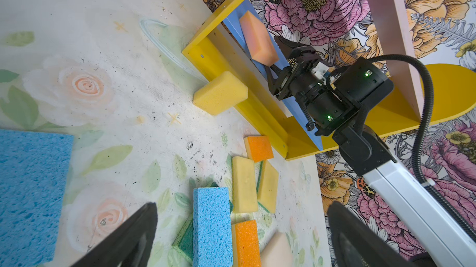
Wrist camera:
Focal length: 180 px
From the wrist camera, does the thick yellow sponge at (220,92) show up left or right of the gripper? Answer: Left.
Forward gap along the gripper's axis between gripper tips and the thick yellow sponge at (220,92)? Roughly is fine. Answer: 286 millimetres.
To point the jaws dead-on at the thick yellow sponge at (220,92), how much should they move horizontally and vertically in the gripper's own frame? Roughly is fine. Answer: Left 44 millimetres; down 41 millimetres.
